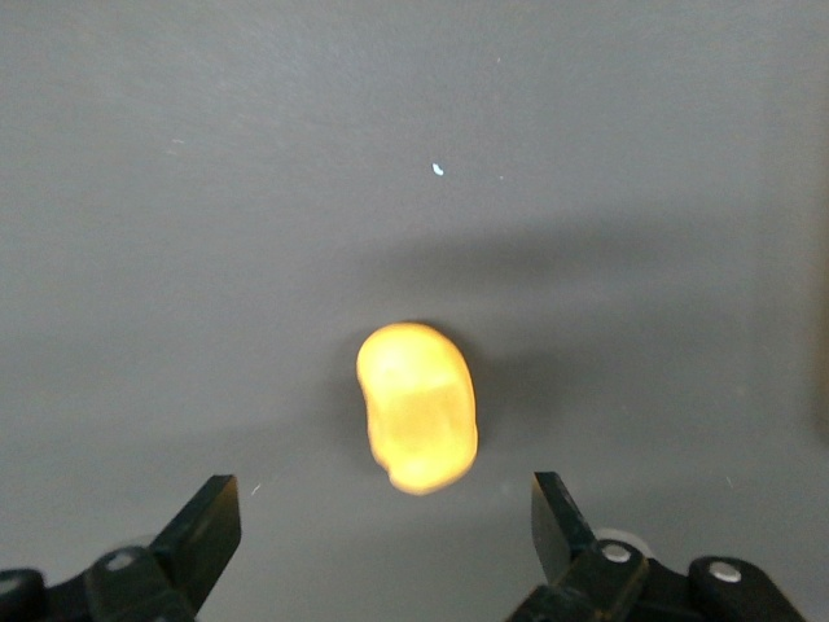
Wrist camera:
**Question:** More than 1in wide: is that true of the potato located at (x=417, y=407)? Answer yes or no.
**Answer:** yes

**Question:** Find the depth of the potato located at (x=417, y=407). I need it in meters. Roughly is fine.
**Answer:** 0.26m

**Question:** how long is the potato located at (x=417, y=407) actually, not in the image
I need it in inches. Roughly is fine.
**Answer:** 4in

